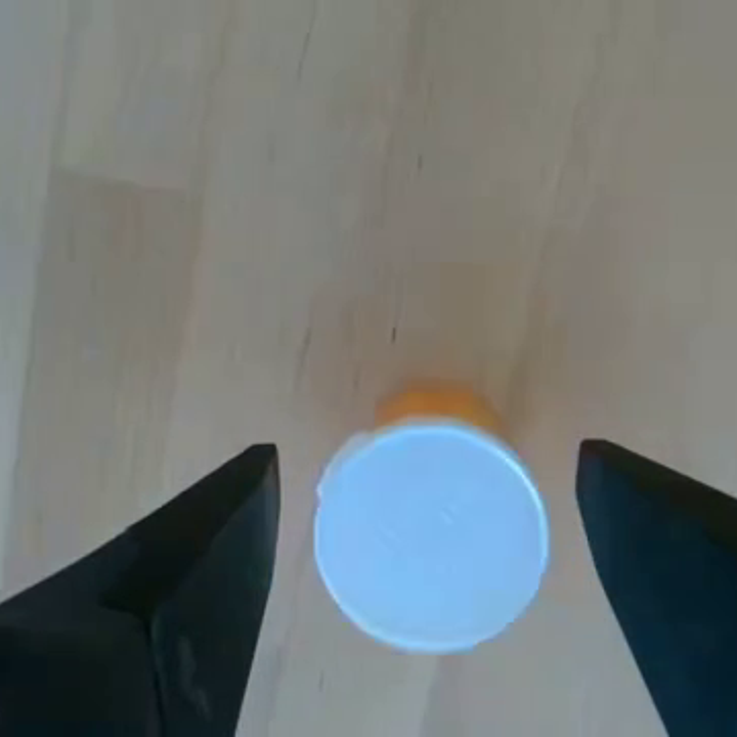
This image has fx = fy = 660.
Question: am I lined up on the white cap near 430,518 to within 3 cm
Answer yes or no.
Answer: yes

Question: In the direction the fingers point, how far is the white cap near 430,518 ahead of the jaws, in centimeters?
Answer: Around 1.5 cm forward.

